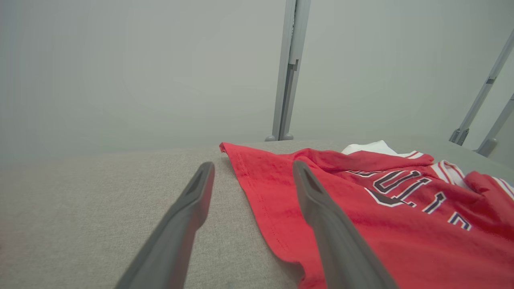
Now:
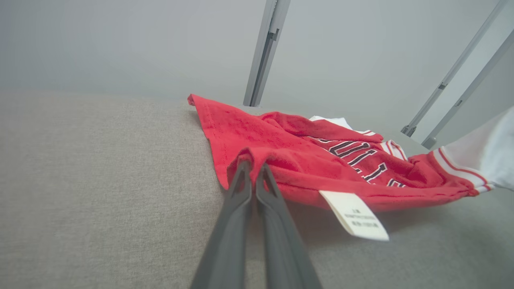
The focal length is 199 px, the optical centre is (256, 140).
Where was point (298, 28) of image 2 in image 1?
[317, 54]
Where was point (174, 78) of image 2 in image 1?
[206, 122]
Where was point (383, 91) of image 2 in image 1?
[422, 97]
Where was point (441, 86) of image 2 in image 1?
[489, 81]
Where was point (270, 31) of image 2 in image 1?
[289, 63]
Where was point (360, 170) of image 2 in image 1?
[414, 204]
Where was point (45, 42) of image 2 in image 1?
[94, 109]
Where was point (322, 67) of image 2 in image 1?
[349, 85]
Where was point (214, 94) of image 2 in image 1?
[243, 130]
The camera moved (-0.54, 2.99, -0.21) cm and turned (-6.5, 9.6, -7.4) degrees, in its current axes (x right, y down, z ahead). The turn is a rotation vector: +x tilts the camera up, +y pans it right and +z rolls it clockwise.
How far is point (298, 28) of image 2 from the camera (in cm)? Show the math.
In image 1: (317, 54)
Lens distortion: small
Corrected for the turn = (317, 54) rotated by (6.5, -9.6, 7.4) degrees = (296, 37)
Parallax in y = 37 - 28 = 9 px, too small to triangulate
Depth ≈ 61.6 cm
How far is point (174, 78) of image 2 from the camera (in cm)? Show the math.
In image 1: (206, 122)
Lens distortion: small
Corrected for the turn = (206, 122) rotated by (6.5, -9.6, 7.4) degrees = (172, 88)
Parallax in y = 88 - 78 = 10 px
Pixels from centre = 88 - 140 = -52 px
Depth = (focal length * move down - pixels from centre * move ahead) / parallax = (199 * 2.99 - (-52) * (-0.21)) / 10 = (595.01 - 10.92) / 10 = 584.09 / 10 = 58.4 cm
